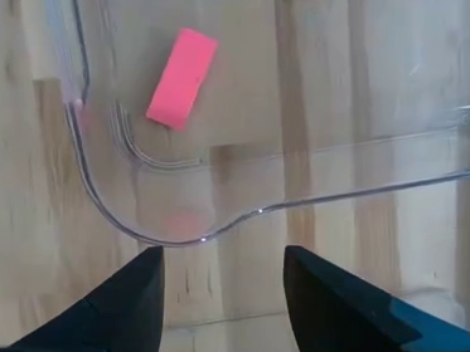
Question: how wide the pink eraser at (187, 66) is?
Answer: 2.0 centimeters

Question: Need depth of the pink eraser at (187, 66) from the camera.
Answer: 22.0 centimeters

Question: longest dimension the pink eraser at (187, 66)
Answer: 5.2 centimeters

